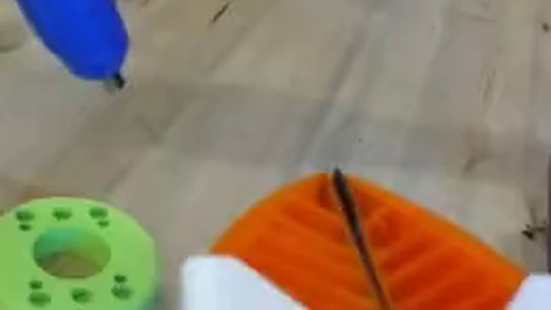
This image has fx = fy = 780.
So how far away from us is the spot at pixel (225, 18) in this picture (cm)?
Roughly 67.2 cm.
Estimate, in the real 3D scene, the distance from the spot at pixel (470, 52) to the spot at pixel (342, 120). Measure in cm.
Looks like 20.2 cm.
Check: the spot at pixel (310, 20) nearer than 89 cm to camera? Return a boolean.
true
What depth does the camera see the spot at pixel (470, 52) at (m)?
Close to 0.721 m.
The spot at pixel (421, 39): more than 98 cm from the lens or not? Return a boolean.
false
